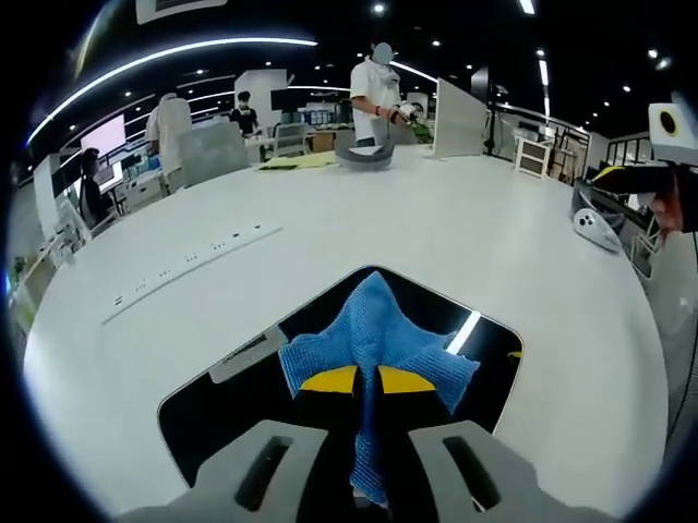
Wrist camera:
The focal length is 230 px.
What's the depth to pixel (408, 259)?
Somewhere near 23.5 cm.
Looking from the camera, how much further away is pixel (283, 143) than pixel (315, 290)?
Estimated 224.3 cm.
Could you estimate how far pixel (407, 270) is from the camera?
That's 22.1 cm.
